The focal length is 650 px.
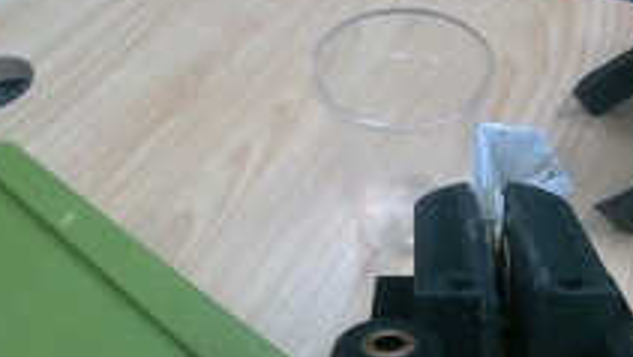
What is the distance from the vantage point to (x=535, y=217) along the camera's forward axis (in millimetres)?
93

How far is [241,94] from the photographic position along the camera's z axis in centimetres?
39.2

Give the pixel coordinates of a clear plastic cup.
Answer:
(403,85)

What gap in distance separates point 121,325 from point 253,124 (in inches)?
9.05

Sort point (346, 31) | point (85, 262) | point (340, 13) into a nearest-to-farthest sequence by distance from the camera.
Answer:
point (85, 262) → point (346, 31) → point (340, 13)

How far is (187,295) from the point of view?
15.2 centimetres

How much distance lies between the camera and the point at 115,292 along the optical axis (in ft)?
0.522

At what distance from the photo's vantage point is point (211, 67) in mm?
411

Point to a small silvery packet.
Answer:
(511, 154)

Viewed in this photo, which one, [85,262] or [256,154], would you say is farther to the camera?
[256,154]

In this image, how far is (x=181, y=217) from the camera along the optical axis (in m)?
0.338

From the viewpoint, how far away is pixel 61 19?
460 millimetres

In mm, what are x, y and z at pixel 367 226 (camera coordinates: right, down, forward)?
(24, 22, 296)

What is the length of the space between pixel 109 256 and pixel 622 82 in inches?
10.80

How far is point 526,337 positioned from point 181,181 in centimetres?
29.0

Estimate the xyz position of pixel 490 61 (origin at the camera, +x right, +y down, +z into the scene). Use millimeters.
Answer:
(68, -45, 248)

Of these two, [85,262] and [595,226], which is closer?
[85,262]

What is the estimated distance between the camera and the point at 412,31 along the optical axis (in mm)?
276

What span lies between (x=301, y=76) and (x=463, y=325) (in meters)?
0.329
